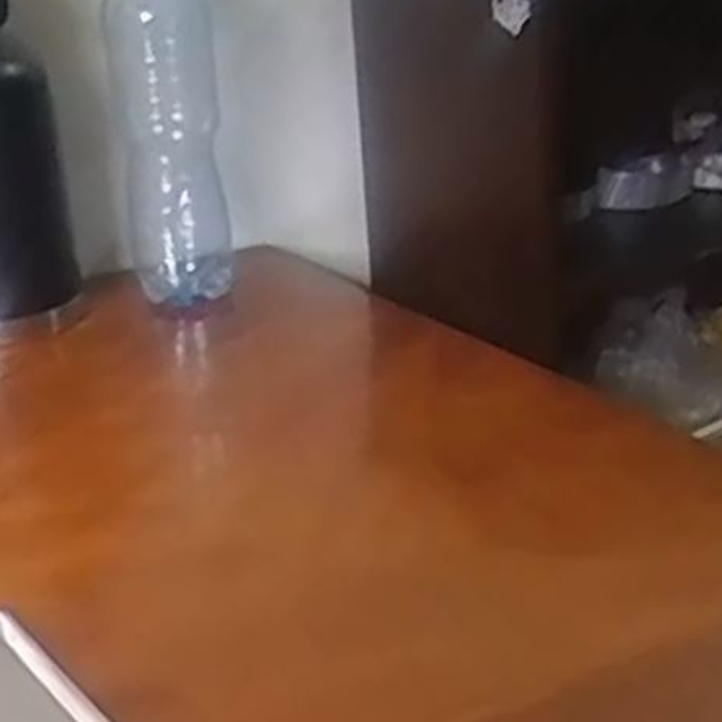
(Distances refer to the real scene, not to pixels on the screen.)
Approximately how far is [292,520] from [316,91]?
1.942 feet

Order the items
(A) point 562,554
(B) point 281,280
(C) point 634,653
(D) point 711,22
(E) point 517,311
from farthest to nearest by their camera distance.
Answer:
(D) point 711,22 > (B) point 281,280 > (E) point 517,311 > (A) point 562,554 > (C) point 634,653

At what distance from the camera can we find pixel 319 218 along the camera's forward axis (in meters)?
1.119

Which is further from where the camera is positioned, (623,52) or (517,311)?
(623,52)

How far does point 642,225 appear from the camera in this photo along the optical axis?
138.3 cm

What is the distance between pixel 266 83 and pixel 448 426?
507 mm

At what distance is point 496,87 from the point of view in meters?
0.908

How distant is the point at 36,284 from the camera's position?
880mm

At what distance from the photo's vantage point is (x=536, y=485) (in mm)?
613

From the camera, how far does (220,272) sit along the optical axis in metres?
0.944

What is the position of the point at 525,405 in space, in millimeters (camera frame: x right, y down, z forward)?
(102, 28, 697)

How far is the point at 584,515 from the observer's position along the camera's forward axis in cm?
57.4

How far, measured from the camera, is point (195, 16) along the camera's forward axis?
87.8 cm

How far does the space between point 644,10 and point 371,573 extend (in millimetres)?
824

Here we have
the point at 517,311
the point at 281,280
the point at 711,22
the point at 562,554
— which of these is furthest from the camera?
the point at 711,22

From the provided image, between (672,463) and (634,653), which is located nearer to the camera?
(634,653)

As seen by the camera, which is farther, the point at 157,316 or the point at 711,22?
the point at 711,22

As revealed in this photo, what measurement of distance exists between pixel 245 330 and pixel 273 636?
503 mm

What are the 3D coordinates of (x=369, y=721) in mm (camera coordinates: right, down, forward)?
(3, 140, 438)

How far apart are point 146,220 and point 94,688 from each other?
0.534m

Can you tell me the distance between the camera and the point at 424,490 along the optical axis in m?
0.616

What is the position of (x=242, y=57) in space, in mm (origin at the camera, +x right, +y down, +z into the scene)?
(-108, -279, 1066)

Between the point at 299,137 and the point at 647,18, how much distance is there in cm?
39.2
